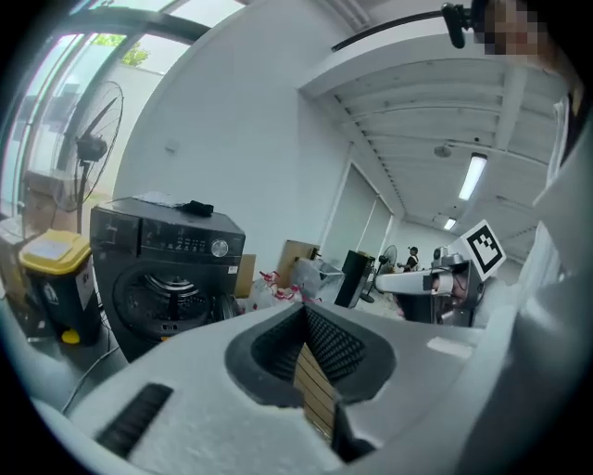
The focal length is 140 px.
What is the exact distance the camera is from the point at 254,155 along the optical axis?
117.7 cm

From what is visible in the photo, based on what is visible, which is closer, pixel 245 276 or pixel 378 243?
pixel 245 276

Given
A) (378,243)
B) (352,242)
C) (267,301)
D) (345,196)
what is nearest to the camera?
(267,301)

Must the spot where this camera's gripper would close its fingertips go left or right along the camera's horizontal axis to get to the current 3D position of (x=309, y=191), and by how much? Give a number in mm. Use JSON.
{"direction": "right", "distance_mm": 103}

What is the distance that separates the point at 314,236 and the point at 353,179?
136.4 cm

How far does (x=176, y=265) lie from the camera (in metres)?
0.406

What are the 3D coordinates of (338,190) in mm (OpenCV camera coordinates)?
(593, -697, 2061)

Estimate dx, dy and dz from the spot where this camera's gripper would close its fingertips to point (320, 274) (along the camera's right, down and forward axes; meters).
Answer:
(0.211, 0.370, 1.390)

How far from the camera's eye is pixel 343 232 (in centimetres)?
263.6

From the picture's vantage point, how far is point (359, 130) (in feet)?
5.844

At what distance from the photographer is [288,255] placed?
1.764m

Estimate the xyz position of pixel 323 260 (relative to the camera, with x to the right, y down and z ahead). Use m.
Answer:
(0.421, 0.438, 2.451)

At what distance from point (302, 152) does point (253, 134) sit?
601 millimetres

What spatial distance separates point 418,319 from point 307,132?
1862 millimetres

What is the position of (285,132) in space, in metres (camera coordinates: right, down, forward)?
(-0.153, -1.100, 1.282)

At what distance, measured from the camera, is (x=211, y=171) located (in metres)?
1.001

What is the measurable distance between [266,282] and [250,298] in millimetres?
231

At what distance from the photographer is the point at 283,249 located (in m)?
1.705

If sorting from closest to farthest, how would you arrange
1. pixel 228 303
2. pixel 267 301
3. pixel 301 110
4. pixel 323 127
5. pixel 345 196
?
1. pixel 228 303
2. pixel 267 301
3. pixel 301 110
4. pixel 323 127
5. pixel 345 196

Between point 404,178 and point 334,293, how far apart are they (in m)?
2.914

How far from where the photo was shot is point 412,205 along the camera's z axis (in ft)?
12.304

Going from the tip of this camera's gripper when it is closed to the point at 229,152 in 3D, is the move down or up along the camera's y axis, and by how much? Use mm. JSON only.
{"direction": "up", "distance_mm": 778}

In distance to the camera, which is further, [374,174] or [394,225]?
[394,225]

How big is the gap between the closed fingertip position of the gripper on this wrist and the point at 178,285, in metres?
0.587

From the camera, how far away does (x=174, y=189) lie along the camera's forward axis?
33.78 inches

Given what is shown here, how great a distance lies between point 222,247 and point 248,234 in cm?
90.9

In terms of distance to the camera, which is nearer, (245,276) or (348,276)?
(245,276)
